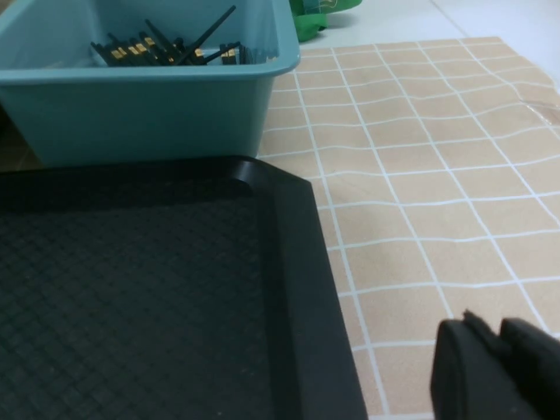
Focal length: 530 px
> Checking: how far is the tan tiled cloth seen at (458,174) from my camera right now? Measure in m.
0.414 m
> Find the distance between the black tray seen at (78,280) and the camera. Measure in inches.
13.1 in
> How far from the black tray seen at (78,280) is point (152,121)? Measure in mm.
127 mm
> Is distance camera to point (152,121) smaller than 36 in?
yes
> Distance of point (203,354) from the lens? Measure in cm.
28.2 cm
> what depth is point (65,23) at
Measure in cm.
53.9 cm
